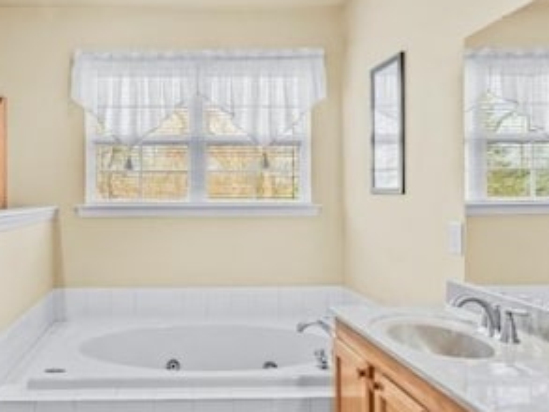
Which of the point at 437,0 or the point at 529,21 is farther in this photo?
the point at 437,0

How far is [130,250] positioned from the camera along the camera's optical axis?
135 inches

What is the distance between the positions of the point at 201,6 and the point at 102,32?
25.0 inches

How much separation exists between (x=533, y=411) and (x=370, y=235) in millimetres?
2000

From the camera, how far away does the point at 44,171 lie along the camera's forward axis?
331cm

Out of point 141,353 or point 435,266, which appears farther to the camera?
point 141,353

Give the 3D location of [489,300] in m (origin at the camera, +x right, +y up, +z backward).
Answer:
(0.72, -0.32, -2.13)

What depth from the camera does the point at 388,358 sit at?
1.79 m

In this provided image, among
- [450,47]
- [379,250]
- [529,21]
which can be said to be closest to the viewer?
[529,21]

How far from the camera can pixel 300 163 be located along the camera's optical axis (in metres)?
3.68

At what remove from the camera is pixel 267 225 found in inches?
141

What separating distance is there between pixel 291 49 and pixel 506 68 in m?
1.72

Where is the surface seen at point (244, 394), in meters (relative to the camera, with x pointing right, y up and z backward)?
(-0.13, -0.75, -2.28)

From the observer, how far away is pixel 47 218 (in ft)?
10.2

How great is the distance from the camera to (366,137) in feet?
10.8

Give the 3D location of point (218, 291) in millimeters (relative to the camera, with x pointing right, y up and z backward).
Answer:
(-367, -529, -3514)

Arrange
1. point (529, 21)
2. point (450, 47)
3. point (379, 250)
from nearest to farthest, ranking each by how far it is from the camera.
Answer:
point (529, 21) → point (450, 47) → point (379, 250)

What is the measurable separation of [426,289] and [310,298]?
3.77 feet

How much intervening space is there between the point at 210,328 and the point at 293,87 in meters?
1.56

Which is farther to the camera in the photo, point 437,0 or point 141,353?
point 141,353

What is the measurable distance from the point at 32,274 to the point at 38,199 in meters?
0.69

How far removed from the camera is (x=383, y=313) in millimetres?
2188

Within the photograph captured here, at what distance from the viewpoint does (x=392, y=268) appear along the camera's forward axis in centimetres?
297
